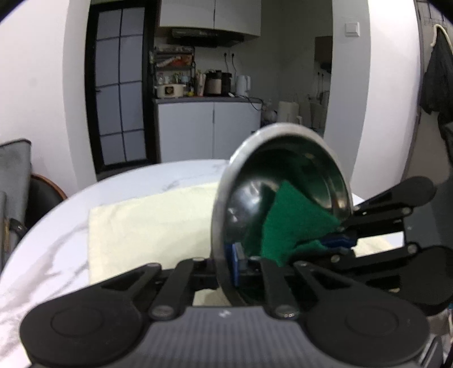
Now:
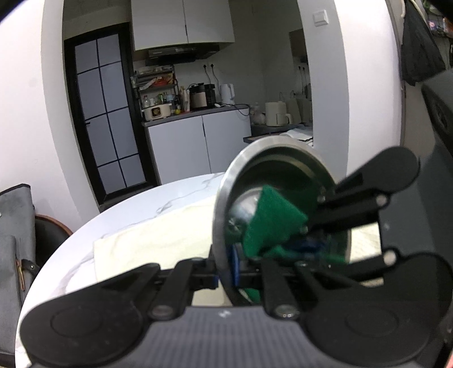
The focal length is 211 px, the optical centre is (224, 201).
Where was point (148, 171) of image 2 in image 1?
[150, 148]
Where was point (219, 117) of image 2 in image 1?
[231, 106]
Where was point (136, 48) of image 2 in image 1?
[160, 24]
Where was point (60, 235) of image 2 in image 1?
[53, 197]
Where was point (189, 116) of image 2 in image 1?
[201, 100]
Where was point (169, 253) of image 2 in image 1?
[173, 234]
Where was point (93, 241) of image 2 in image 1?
[89, 209]
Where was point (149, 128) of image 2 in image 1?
[159, 105]
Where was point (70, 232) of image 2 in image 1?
[64, 196]
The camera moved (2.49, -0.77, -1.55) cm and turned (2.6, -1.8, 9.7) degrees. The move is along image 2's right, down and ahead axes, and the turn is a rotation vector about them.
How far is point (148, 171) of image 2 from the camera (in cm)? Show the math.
Same point in image 1: (150, 148)
Lens distortion: small
With the camera's turn undone = (150, 148) rotated by (-2.6, 1.8, -9.7) degrees = (151, 171)
Parallax in x = 151 − 148 = 3 px, too small to triangulate
Depth by eye ≈ 217.0 cm
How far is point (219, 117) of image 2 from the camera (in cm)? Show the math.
Same point in image 1: (231, 106)
Lens distortion: too large to triangulate
Depth by eye ≈ 179.0 cm
